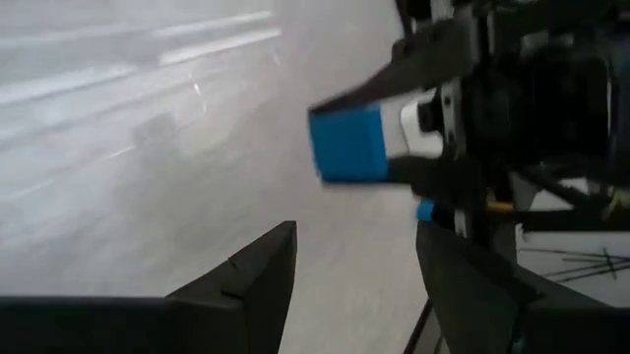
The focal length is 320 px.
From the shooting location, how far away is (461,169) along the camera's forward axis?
0.157 metres

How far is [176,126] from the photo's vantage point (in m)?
0.244

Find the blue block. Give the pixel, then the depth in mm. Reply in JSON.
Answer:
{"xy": [350, 145], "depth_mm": 146}

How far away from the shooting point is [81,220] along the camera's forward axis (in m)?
0.192

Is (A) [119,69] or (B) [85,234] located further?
(A) [119,69]

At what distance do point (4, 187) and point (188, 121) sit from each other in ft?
0.383

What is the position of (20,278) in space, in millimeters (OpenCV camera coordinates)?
(-160, 53, 170)

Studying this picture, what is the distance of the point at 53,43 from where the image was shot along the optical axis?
0.630ft

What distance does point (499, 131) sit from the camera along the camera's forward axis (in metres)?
0.155

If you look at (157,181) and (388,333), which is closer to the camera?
(157,181)

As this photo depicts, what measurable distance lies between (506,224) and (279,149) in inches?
8.45

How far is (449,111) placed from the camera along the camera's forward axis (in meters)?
0.171

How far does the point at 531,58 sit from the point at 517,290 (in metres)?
0.133

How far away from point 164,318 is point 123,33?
0.252 metres

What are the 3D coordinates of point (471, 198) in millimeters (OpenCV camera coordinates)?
(76, 9, 158)

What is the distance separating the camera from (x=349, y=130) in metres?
0.144

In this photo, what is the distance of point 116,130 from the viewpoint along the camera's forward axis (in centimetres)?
21.2

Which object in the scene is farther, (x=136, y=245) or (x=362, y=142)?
(x=136, y=245)
